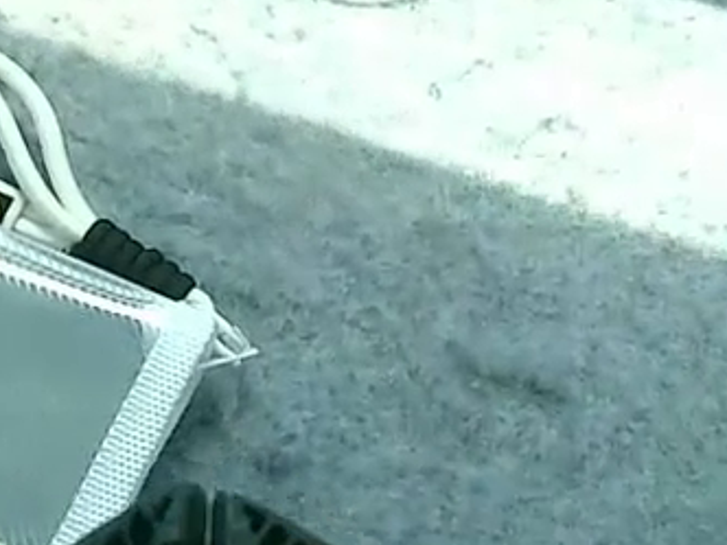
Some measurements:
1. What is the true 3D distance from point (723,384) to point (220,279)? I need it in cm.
14 centimeters
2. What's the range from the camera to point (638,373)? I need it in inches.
11 inches
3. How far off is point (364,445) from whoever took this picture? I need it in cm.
25 centimeters
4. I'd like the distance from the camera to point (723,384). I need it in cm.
29 centimeters
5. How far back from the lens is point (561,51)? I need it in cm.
33 centimeters
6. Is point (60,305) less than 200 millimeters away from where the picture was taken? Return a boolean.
false
